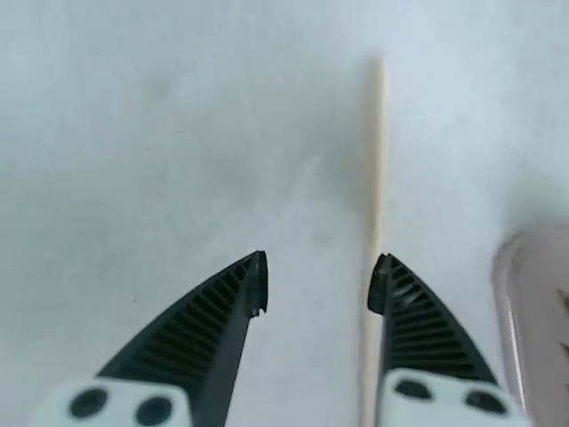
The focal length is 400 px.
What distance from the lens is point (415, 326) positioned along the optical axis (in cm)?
9.5

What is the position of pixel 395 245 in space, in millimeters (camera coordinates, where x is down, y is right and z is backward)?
(14, 44, -153)

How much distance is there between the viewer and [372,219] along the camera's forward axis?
0.151 m

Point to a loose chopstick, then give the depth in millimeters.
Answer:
(377, 161), 148 millimeters

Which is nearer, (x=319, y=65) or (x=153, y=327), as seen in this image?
(x=153, y=327)

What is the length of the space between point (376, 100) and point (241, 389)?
0.404ft

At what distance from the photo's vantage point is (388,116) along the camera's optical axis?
14.6cm

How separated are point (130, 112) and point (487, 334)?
0.524ft

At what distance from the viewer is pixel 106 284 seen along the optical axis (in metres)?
0.151

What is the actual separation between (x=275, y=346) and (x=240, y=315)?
5.6cm

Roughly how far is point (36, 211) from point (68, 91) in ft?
0.147

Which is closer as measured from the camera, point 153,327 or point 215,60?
point 153,327

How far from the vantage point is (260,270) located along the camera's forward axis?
0.126 meters

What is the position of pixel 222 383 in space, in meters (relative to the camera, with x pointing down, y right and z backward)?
(0.041, -0.013, -0.095)

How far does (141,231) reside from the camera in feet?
0.488

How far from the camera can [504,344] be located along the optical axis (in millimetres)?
158

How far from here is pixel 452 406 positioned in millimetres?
73

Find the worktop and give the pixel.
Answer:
(133, 133)
